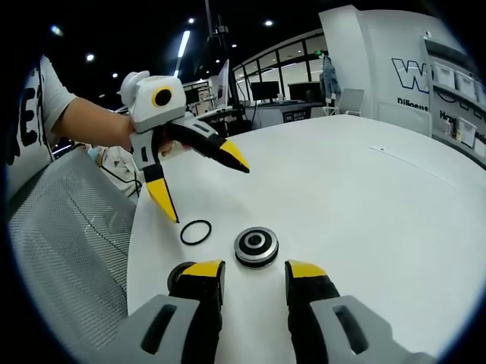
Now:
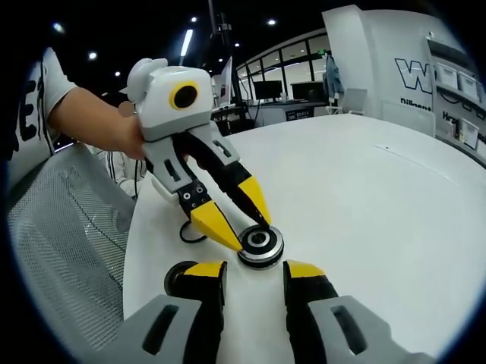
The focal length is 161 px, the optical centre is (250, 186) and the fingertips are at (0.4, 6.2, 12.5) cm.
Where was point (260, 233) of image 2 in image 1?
[256, 235]
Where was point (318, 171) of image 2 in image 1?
[313, 174]
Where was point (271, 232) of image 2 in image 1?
[266, 234]
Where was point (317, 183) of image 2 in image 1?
[312, 186]
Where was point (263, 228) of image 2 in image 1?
[259, 230]
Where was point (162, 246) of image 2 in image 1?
[164, 248]
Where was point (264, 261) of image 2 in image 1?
[260, 261]
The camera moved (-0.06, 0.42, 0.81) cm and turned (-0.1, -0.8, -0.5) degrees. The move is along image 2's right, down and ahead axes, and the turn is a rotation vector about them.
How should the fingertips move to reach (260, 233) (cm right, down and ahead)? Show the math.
In image 1: (256, 235)
Lens distortion: small
With the camera's turn undone = (256, 235) rotated by (0.1, 0.8, 0.5) degrees = (258, 235)
Shift in x = 258 - 260 = -2 px, too small to triangulate
Depth: about 14.1 cm
Right of the camera: about 0.8 cm
Down from the camera: about 4.3 cm
From the fingertips = (right, down, depth) - fingertips = (0.8, 4.3, 14.1) - (0.4, 6.2, 12.5) = (0.4, -1.9, 1.6) cm
Would the fingertips close on that exact spot? no
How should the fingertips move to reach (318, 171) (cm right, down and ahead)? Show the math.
In image 1: (313, 174)
Lens distortion: small
With the camera's turn undone = (313, 174) rotated by (0.1, 0.8, 0.5) degrees = (316, 174)
Shift in y = 174 - 171 = 3 px, too small to triangulate
Depth: about 25.9 cm
Right of the camera: about 11.6 cm
Down from the camera: about -2.5 cm
From the fingertips = (right, down, depth) - fingertips = (11.6, -2.5, 25.9) - (0.4, 6.2, 12.5) = (11.2, -8.7, 13.4) cm
Would the fingertips close on that exact spot? no
